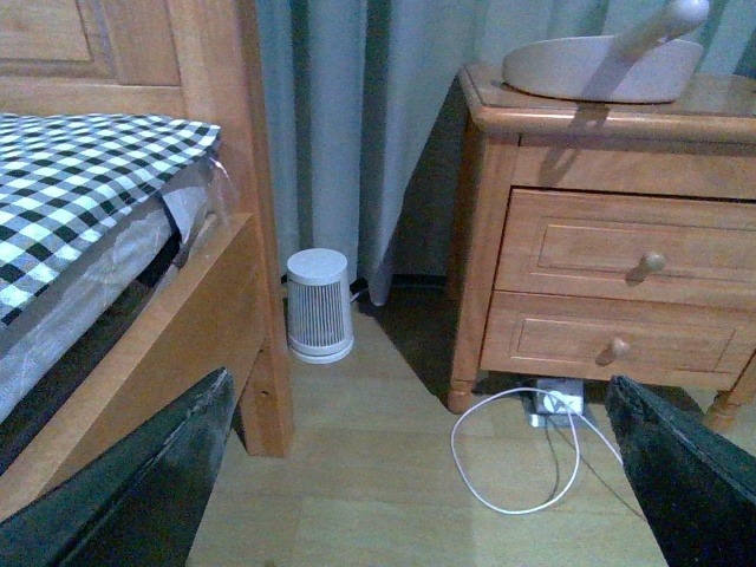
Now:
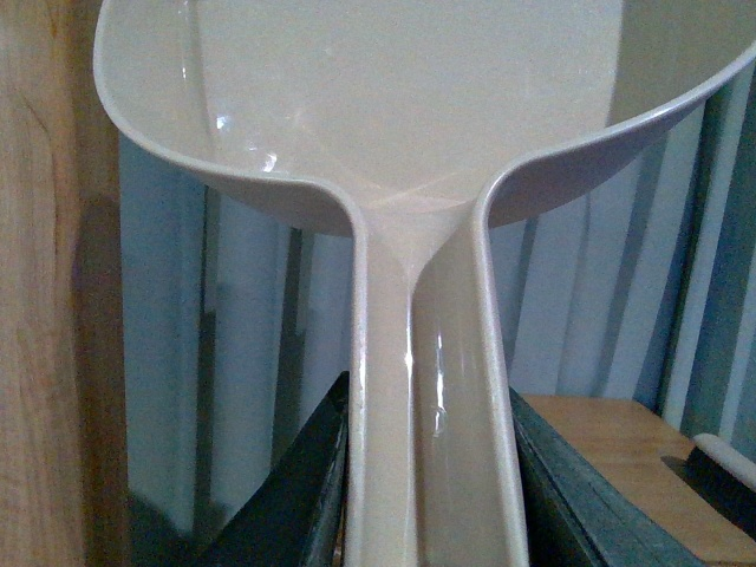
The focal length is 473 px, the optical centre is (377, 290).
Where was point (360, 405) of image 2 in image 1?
moved
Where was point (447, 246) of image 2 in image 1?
out of view
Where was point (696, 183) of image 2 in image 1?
out of view
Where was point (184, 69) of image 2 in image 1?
out of view
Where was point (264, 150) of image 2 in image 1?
out of view
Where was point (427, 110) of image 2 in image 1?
out of view
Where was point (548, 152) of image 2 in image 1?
out of view
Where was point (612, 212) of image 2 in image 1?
out of view
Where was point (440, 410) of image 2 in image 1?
moved
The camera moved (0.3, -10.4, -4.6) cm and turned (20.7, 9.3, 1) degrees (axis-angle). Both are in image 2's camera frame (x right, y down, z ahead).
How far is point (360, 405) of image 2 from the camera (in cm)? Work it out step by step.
In image 1: it moved, so can't triangulate
Depth ≈ 7.9 cm
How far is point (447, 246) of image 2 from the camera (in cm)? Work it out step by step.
In image 1: out of view, so can't triangulate
Depth ≈ 10.2 cm
